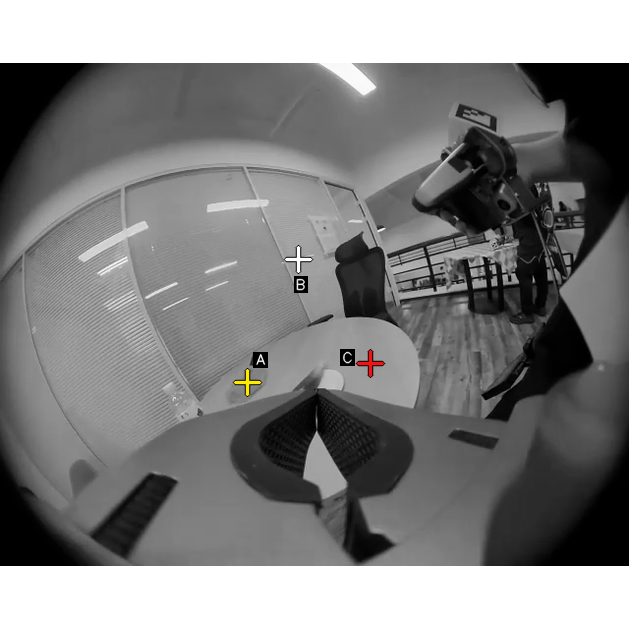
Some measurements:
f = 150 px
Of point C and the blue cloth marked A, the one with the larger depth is the blue cloth marked A.
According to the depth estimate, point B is 1.35 m from the camera.
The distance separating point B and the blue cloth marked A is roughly 1.14 m.
